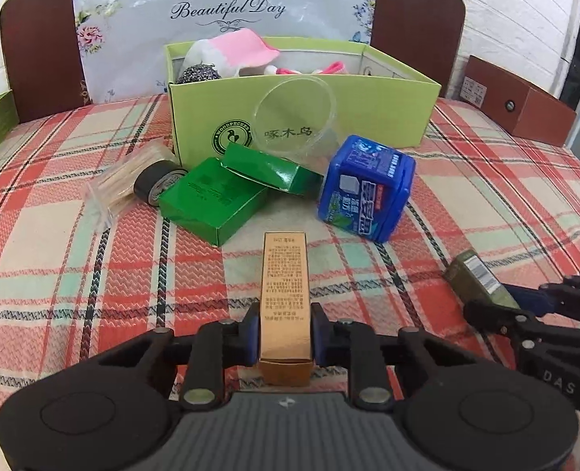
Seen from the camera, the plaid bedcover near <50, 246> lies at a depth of 0.179 m.
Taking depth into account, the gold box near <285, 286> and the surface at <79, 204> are 0.206 m apart.
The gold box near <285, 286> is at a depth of 0.133 m.
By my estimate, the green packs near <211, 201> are 0.203 m from the camera.
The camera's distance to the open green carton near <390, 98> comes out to 0.259 m.
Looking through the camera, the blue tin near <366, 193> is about 0.189 m away.
